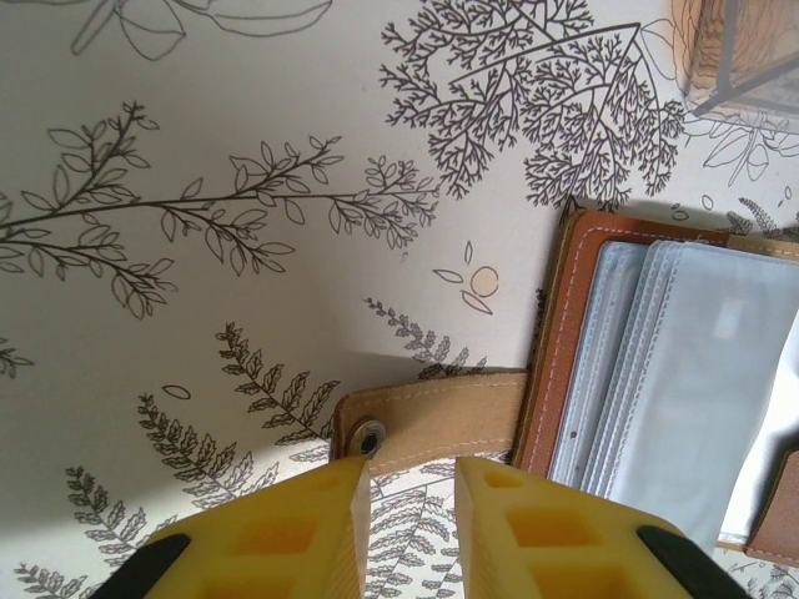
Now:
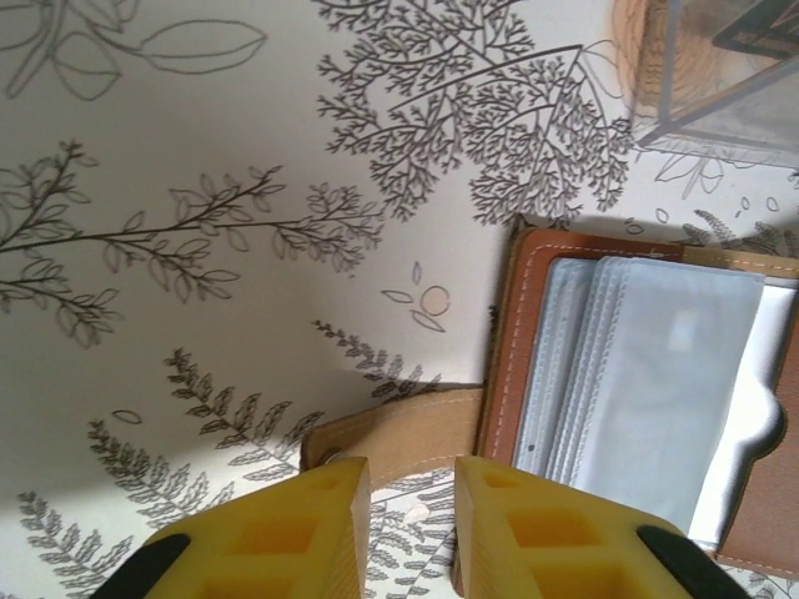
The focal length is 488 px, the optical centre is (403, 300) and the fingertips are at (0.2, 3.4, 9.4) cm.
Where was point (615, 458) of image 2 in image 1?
[657, 446]
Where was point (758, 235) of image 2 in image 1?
[797, 225]
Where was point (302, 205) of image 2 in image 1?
[360, 178]
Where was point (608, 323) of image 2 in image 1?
[658, 308]
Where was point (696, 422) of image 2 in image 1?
[736, 411]
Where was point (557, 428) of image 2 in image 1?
[601, 414]
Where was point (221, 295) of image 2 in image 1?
[275, 268]
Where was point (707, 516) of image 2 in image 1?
[739, 508]
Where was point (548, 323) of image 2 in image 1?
[596, 308]
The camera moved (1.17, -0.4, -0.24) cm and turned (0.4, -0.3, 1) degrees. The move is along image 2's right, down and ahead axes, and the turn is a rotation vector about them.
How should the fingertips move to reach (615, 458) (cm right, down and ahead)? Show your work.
Same point in image 1: (657, 446)
Lens distortion: small
Corrected for the turn = (657, 446) rotated by (-0.4, 0.3, -1) degrees = (663, 446)
Shift in x = 663 - 615 = 48 px
Pixels from centre = 663 - 403 = 260 px
Depth = (focal length · move right - pixels from centre · move ahead) / shift = (488 · 1.17 - 260 · (-0.24)) / 48 = (570.96 - (-62.4)) / 48 = 633.36 / 48 = 13.2 cm
Right of the camera = (x - centre x) · depth / focal length = (615 - 403) · 13.2 / 488 = 5.7 cm
Down from the camera = (y - centre y) · depth / focal length = (458 - 300) · 13.2 / 488 = 4.3 cm
Offset = (right, down, depth) - fingertips = (5.7, 4.3, 13.2) - (0.2, 3.4, 9.4) = (5.5, 0.9, 3.8) cm
Is that point where the fingertips would close? no
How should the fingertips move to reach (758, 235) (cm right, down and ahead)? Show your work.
Same point in image 1: (797, 225)
Lens distortion: small
Corrected for the turn = (797, 225) rotated by (-0.4, 0.3, -1) degrees = (799, 221)
Shift in x = 799 - 758 = 41 px
Pixels from centre = 799 - 403 = 396 px
Depth = (focal length · move right - pixels from centre · move ahead) / shift = (488 · 1.17 - 396 · (-0.24)) / 41 = (570.96 - (-95.04)) / 41 = 666 / 41 = 16.2 cm
Right of the camera = (x - centre x) · depth / focal length = (758 - 403) · 16.2 / 488 = 11.8 cm
Down from the camera = (y - centre y) · depth / focal length = (235 - 300) · 16.2 / 488 = -2.2 cm
Offset = (right, down, depth) - fingertips = (11.8, -2.2, 16.2) - (0.2, 3.4, 9.4) = (11.6, -5.6, 6.8) cm
Is that point where the fingertips would close? no
